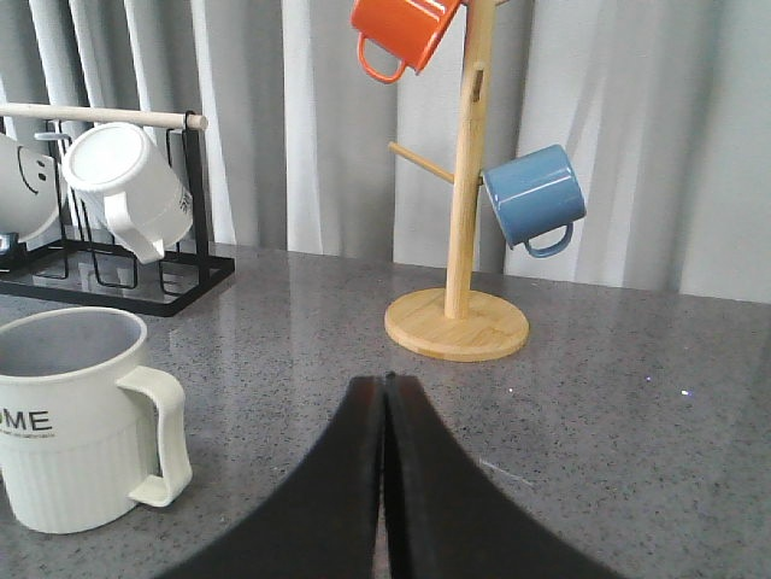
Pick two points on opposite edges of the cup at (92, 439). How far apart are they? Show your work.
True size ≈ 12.2 cm
Edges: (80, 308), (101, 525)
Size in the image = sqrt((101 - 80)^2 + (525 - 308)^2) = 218 px
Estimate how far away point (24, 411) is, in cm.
28.5
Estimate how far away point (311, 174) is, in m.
0.695
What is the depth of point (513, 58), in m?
0.627
